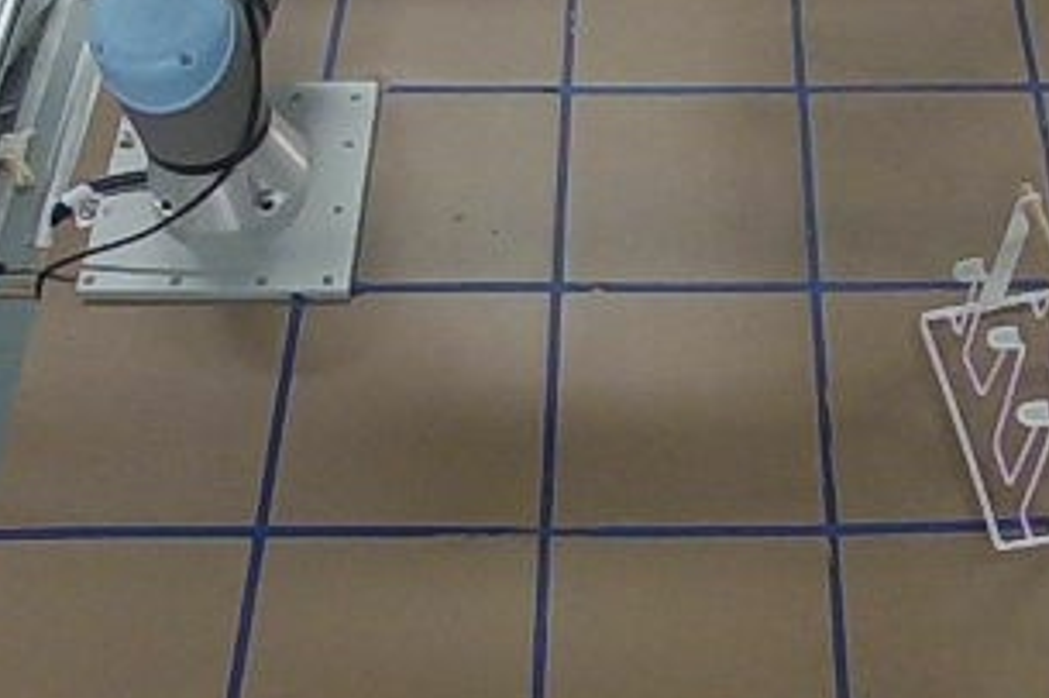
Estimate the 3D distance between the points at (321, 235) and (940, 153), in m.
0.607
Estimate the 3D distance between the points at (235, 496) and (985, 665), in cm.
63.7
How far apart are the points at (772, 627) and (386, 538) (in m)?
0.328
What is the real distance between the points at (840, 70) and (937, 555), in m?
0.528
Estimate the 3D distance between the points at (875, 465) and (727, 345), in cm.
17.3
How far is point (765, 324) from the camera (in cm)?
116.0
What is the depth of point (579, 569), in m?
1.050
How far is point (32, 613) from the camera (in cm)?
103.0
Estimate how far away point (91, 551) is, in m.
1.055
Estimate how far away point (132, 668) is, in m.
1.006
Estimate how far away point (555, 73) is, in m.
1.309
